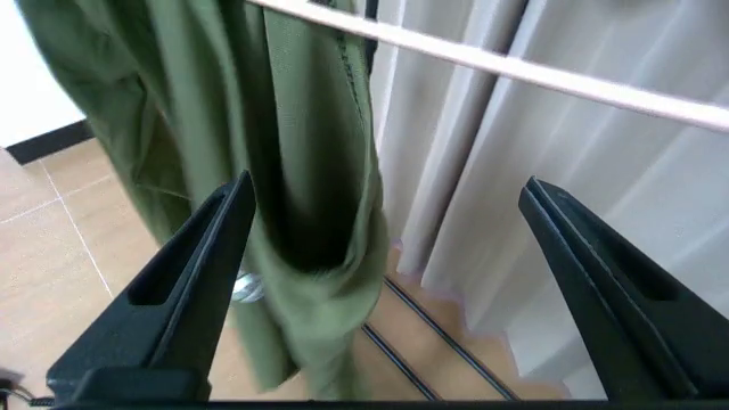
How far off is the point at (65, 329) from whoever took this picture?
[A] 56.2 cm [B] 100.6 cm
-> B
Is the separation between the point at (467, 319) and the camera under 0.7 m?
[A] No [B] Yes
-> A
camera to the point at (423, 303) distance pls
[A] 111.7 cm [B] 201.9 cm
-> A
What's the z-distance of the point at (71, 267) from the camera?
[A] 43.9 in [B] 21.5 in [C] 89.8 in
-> A
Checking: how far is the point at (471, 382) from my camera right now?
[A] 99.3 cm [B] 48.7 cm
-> A
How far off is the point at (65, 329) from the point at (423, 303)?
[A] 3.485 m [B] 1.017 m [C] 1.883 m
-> B
